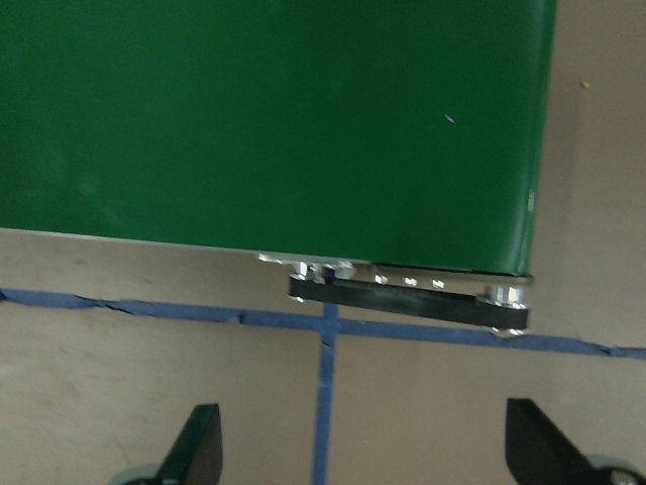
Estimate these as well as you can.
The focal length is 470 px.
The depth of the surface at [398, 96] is 8.7 inches.
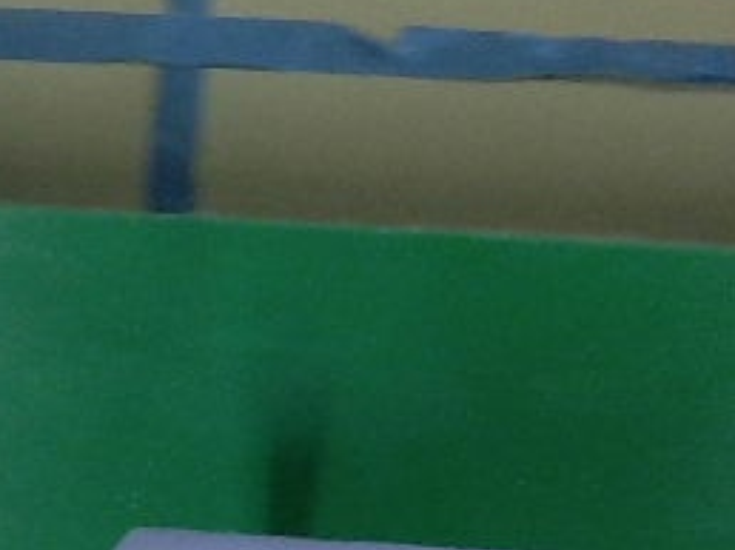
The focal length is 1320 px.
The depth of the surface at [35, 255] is 7.8 inches.
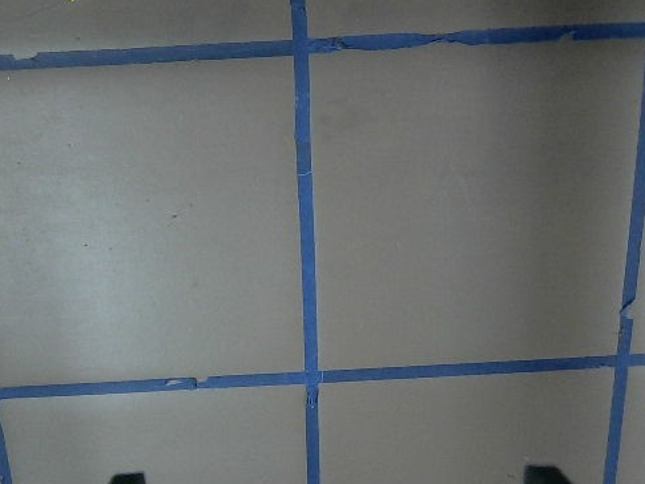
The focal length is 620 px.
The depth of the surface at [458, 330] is 19.2 inches.
